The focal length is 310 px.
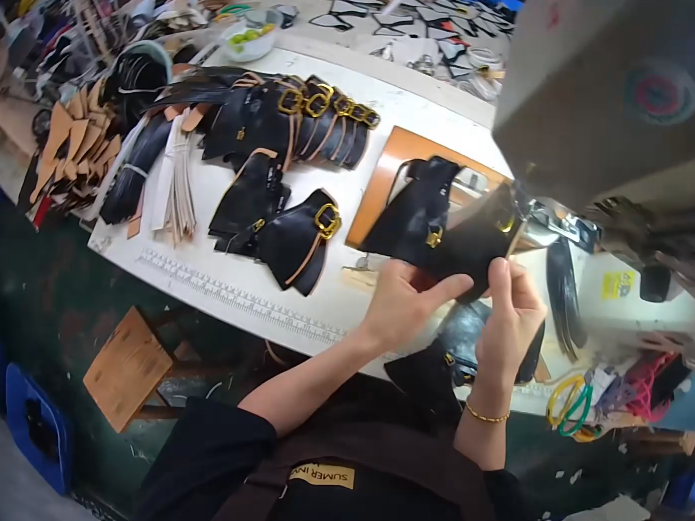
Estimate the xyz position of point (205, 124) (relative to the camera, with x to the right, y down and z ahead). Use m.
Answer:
(-0.235, -0.217, 0.424)

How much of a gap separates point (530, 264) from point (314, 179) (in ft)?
1.172

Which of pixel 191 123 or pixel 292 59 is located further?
pixel 292 59

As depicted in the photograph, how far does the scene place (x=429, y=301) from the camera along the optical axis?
259mm

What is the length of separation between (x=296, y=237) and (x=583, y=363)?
1.690 ft

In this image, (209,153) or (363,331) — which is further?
(209,153)

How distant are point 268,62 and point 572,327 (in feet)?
2.356

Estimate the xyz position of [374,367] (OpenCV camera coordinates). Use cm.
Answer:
(3.3, 13.9, 38.1)

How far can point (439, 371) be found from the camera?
376 mm

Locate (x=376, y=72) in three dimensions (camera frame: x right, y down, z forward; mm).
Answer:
(42, -361, 511)

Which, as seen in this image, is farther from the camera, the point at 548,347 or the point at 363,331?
the point at 548,347

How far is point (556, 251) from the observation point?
41.3cm

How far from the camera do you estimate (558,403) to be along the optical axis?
380 mm

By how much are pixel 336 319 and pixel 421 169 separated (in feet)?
0.699

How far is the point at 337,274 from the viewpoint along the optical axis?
40.5 cm

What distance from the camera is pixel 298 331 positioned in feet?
1.275

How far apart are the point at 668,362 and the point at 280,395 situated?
716 mm

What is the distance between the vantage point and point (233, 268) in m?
0.398

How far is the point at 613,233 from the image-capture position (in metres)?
0.146

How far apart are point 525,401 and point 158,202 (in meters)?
0.629

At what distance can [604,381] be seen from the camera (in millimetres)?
382
